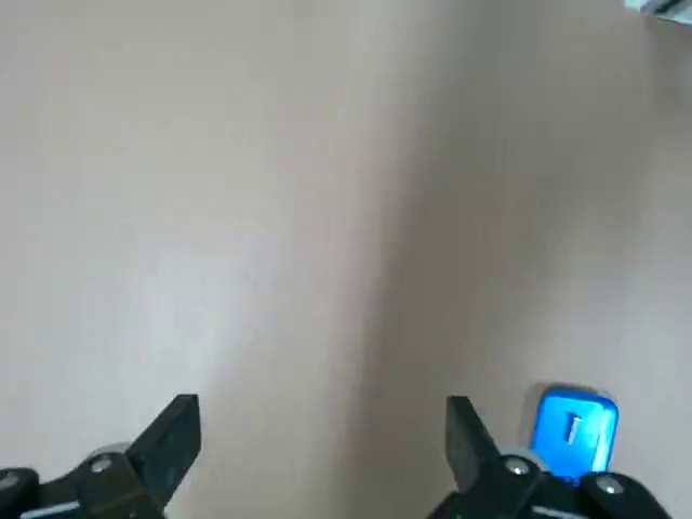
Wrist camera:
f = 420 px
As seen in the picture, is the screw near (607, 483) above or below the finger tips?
below

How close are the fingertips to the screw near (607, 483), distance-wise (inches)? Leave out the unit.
4

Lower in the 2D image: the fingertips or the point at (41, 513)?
the point at (41, 513)

